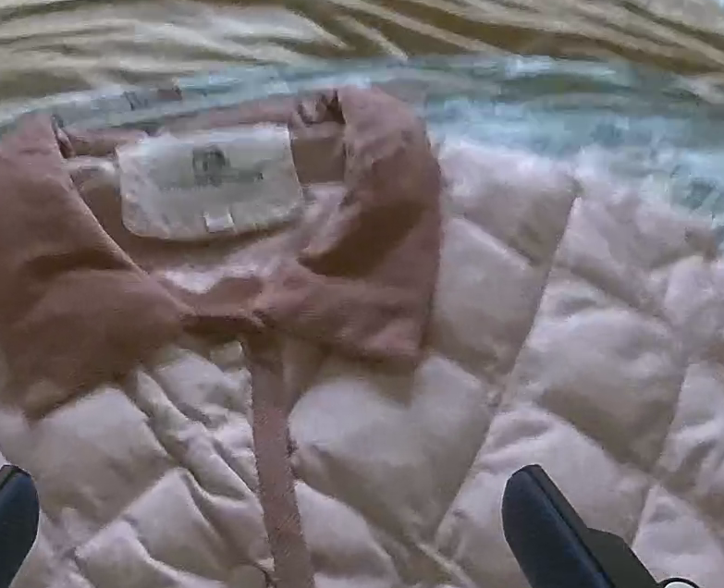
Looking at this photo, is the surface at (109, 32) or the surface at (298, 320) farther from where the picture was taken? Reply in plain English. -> From the camera's viewpoint, the farther of the surface at (109, 32) and the surface at (298, 320) is the surface at (109, 32).
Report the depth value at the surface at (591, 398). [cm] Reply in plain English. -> The camera is separated from the surface at (591, 398) by 22.0 centimeters.
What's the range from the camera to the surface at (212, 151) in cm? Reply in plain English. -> Along the camera's viewing axis, the surface at (212, 151) is 28.2 centimeters out.
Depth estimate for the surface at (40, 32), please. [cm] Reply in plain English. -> The surface at (40, 32) appears at a camera distance of 41.5 centimeters.
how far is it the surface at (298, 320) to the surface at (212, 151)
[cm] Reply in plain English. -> From the surface at (298, 320) to the surface at (212, 151) it is 11.1 centimeters.
